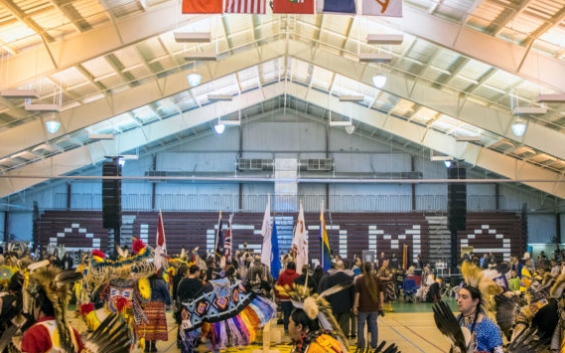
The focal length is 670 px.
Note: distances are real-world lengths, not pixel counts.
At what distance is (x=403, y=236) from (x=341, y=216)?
2623 millimetres

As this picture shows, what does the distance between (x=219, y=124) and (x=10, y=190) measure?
8993mm

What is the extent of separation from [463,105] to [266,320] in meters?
10.9

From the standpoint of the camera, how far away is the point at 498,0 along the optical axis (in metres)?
12.4

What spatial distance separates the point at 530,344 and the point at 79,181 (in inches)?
1026

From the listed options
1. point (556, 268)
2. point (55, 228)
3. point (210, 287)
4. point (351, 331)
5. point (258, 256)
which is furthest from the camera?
point (55, 228)

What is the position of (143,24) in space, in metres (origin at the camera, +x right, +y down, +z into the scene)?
(-2.93, -3.20, 14.11)

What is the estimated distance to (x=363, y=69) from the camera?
1866cm

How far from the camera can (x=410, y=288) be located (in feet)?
68.3

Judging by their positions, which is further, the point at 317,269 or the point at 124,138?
the point at 124,138

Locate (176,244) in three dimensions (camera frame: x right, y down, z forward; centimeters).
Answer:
(-427, 271, 2715)

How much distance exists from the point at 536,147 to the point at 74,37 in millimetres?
12710

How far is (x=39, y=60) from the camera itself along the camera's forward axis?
45.3 feet

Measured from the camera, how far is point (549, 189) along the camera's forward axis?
25.1m

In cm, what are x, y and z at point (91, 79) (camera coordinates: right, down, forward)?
(-500, -255, 1762)

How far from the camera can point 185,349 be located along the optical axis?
1018 cm

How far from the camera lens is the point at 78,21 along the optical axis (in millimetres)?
13504

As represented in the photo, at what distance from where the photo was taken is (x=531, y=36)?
1342 centimetres

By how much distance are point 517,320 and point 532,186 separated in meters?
21.4

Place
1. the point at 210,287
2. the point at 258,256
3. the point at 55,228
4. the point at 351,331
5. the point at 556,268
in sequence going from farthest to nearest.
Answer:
the point at 55,228, the point at 258,256, the point at 556,268, the point at 351,331, the point at 210,287

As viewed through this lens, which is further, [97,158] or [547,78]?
[97,158]

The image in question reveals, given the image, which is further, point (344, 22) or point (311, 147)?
point (311, 147)

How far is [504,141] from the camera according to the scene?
2309 cm
